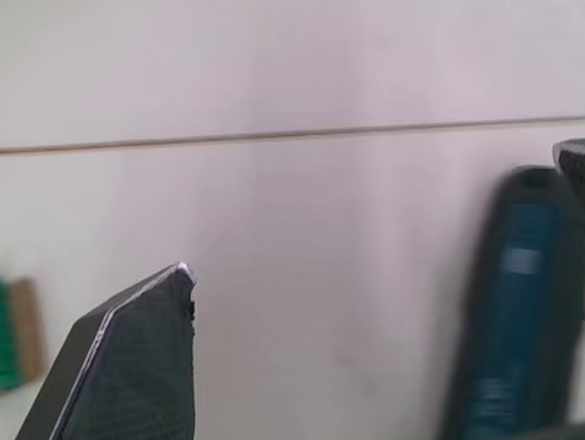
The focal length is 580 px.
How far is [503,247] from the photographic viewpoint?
0.188 m

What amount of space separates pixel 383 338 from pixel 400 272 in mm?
23

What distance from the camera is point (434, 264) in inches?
7.33

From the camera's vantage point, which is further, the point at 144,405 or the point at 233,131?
the point at 233,131

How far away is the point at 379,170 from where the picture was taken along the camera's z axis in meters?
0.205

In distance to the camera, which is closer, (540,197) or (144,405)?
(144,405)

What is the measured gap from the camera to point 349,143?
8.29 inches

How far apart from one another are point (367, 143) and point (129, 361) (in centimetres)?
14.5

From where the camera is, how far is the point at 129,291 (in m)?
0.101

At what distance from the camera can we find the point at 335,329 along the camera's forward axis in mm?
176

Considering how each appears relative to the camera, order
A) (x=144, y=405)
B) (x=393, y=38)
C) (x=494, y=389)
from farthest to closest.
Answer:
(x=393, y=38) → (x=494, y=389) → (x=144, y=405)

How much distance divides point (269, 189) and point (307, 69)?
0.185 feet

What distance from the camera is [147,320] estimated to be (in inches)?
3.61

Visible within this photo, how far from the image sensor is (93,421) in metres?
0.071

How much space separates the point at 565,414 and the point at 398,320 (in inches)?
2.12

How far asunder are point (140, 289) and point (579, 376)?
13.4cm

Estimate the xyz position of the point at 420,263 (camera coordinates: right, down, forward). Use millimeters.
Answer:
(41, 14, 187)

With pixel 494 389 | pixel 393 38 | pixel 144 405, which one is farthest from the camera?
pixel 393 38

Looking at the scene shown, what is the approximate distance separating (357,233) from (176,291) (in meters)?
0.098

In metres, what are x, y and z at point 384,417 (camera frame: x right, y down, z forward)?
(0.026, 0.056, 0.164)

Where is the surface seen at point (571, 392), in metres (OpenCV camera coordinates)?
(0.081, 0.050, 0.165)

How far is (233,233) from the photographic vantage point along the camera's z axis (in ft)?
0.636

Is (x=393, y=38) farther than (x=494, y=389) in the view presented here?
Yes
